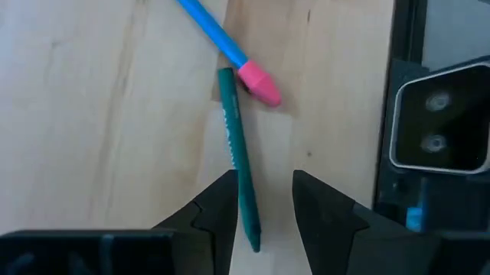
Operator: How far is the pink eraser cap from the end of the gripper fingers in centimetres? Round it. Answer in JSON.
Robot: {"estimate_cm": 5}
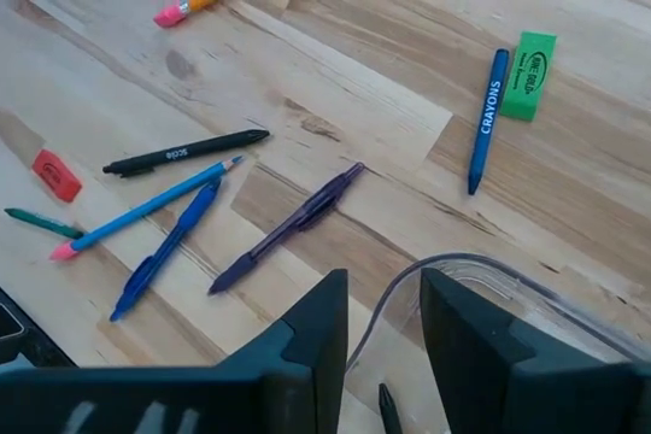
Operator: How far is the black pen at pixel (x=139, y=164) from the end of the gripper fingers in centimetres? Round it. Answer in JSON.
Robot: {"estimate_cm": 27}
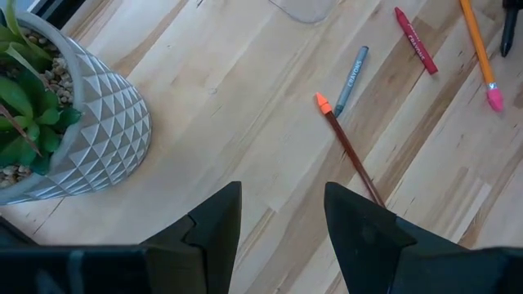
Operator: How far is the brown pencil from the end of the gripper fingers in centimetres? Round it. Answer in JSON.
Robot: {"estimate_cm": 20}
